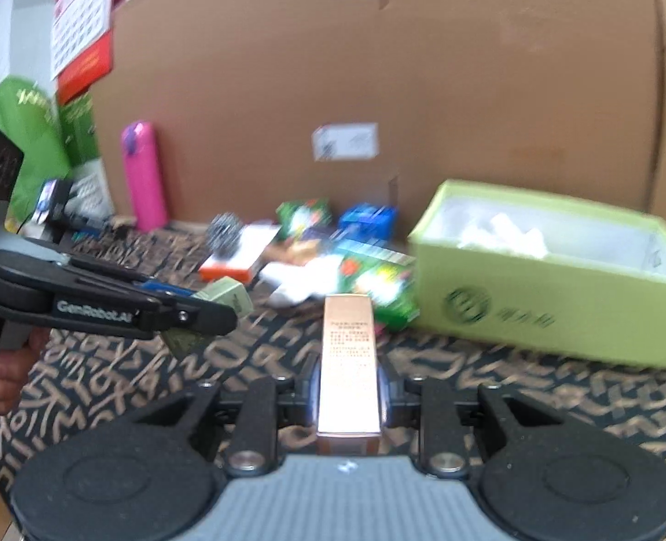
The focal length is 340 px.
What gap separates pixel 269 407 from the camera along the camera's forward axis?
7.8cm

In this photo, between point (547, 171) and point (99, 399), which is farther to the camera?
point (547, 171)

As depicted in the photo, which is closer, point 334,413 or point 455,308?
point 334,413

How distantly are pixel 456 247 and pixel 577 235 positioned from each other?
7.90 inches

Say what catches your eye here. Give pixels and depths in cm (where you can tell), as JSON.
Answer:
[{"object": "smooth pink flask", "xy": [143, 175], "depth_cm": 51.5}, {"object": "glossy copper-coloured carton", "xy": [349, 363]}]

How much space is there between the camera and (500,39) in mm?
271

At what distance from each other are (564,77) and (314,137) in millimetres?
316

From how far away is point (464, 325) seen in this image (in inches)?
10.61

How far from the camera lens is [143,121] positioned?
0.52 m

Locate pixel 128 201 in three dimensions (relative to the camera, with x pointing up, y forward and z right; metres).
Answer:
(0.154, 0.640, -0.446)

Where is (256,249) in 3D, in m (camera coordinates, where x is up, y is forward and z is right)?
(0.027, 0.413, -0.094)

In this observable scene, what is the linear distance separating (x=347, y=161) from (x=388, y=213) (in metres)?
0.09

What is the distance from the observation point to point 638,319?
18.7 cm

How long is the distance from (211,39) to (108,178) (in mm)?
434

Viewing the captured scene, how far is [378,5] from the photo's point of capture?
0.979 ft

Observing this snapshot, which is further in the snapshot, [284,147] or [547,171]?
[284,147]

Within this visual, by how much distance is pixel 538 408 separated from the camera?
0.07 meters

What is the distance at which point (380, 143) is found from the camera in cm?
38.9
